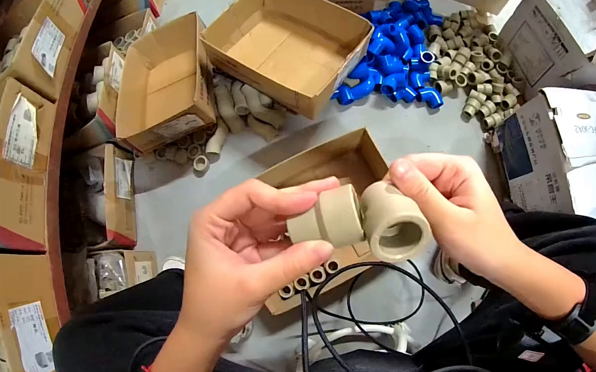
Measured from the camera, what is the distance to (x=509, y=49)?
0.585m

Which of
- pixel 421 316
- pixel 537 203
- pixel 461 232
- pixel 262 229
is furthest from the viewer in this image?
pixel 421 316

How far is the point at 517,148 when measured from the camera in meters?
0.504

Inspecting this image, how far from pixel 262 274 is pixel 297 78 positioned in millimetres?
498

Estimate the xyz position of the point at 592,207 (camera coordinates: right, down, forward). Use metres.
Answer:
(0.509, 0.027, 0.341)

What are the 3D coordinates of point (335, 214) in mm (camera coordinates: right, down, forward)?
(19, 15, 155)

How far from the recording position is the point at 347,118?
0.645 metres

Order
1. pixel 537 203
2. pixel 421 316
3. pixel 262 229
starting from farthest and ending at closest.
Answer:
pixel 421 316
pixel 537 203
pixel 262 229

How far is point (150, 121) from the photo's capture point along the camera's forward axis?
0.634 metres

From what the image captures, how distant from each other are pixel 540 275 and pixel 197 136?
65.3 centimetres

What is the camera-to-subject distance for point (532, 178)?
0.468 meters

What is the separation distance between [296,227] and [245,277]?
0.129 ft

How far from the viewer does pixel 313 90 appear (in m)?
0.557

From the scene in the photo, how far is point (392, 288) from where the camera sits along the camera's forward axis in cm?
58.3

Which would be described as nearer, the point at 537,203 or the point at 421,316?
the point at 537,203

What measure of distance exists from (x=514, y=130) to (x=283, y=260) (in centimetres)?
58.9

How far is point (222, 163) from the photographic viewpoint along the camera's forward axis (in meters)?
0.663

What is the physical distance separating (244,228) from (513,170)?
1.955 ft

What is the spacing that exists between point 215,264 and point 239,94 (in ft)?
1.743

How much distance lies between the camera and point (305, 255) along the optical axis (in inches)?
6.19

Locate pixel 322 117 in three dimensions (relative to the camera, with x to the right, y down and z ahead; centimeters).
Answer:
(5.1, -15.0, 65.2)

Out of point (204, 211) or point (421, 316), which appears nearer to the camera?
point (204, 211)
